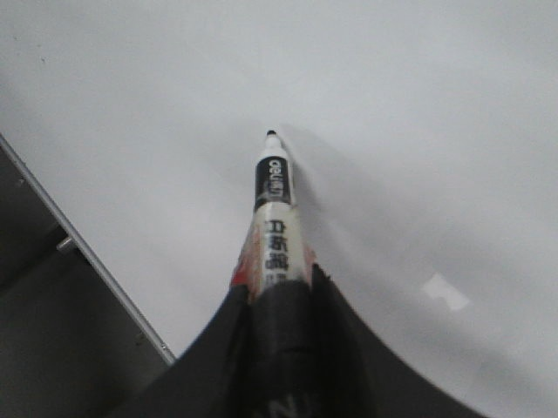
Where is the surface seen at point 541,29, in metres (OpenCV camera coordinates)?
(0.079, -0.051, 0.129)

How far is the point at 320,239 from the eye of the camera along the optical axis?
0.214m

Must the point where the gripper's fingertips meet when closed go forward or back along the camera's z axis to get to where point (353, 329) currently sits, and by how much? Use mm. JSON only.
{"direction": "back", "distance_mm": 31}

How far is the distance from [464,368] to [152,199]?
221 mm

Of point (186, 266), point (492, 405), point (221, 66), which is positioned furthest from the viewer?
point (186, 266)

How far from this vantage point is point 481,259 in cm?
16.1

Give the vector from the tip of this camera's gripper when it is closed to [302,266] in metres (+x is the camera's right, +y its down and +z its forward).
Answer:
(0.005, -0.012, 0.010)

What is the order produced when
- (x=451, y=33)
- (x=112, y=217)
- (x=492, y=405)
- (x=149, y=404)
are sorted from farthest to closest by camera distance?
(x=112, y=217) → (x=492, y=405) → (x=451, y=33) → (x=149, y=404)

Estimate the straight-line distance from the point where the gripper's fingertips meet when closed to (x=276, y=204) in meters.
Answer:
0.045

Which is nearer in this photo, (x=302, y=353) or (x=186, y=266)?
(x=302, y=353)

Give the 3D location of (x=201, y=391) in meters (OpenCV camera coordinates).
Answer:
(-0.012, 0.030, 0.067)

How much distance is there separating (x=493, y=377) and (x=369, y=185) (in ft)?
0.295

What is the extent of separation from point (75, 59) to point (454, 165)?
0.280m

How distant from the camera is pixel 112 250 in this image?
14.86 inches

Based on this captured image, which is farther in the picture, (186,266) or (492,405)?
(186,266)

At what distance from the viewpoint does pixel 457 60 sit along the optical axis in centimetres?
14.8

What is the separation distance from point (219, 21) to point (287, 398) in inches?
7.41

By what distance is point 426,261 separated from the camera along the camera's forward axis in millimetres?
177

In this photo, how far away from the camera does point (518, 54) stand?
0.135m

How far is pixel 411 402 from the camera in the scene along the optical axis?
6.2 cm

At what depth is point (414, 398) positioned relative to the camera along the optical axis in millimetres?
66

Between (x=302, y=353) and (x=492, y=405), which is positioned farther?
(x=492, y=405)

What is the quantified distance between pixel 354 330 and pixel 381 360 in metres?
0.012

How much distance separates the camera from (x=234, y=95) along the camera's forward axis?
8.78 inches

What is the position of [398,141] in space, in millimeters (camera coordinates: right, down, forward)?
(48, -23, 170)

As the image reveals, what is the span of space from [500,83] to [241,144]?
12.9 centimetres

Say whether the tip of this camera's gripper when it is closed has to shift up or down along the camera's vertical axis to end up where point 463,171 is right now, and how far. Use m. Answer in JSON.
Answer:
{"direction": "up", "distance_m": 0.042}
